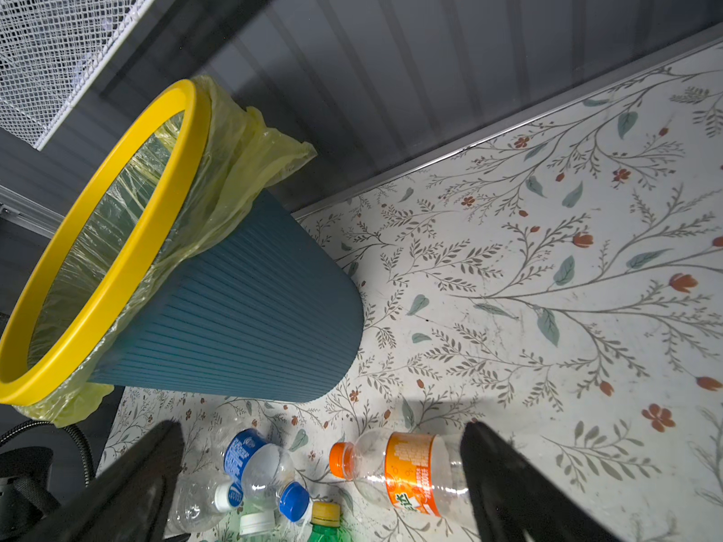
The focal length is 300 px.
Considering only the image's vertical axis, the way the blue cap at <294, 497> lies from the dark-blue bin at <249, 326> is down.
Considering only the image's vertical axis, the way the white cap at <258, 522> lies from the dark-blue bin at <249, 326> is down.
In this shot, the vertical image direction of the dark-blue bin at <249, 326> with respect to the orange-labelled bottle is up.
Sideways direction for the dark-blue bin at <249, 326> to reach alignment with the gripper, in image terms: right.
